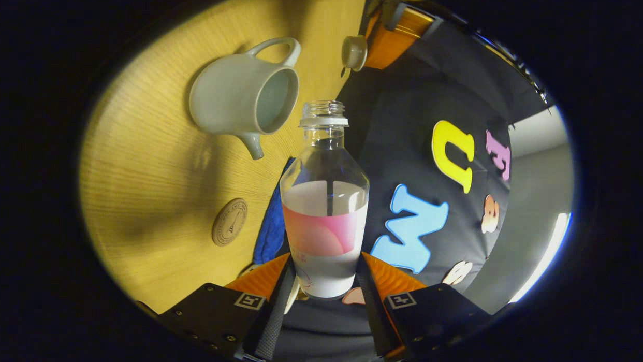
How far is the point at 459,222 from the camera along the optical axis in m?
0.561

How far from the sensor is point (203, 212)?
0.163m

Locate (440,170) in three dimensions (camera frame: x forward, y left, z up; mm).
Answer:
(605, -537, 57)

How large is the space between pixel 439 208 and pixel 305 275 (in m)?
0.699

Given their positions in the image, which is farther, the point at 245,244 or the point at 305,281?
the point at 245,244

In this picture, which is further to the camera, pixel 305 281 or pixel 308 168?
pixel 305 281

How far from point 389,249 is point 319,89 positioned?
674 mm

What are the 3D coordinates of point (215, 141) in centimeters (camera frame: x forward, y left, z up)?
(14.8, 11.6, 4.9)

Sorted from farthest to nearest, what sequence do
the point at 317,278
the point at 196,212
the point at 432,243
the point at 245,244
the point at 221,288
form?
the point at 432,243 → the point at 245,244 → the point at 196,212 → the point at 317,278 → the point at 221,288

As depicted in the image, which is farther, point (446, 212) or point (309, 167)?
point (446, 212)

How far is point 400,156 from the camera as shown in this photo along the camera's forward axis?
620 mm

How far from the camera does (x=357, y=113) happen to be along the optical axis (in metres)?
0.645

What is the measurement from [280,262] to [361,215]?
82 mm

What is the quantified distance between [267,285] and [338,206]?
76mm

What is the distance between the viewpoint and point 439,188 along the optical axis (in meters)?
0.588

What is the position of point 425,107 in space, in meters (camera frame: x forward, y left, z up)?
(0.612, -0.503, 0.409)

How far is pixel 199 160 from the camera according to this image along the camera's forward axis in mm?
134

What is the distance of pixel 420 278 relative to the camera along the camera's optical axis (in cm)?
52.2

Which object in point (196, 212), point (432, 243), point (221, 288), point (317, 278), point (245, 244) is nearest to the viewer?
point (221, 288)

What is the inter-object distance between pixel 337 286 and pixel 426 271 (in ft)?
2.351

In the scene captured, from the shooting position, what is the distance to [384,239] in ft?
1.833

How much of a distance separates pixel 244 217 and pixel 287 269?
19.5cm

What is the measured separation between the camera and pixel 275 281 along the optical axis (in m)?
0.089
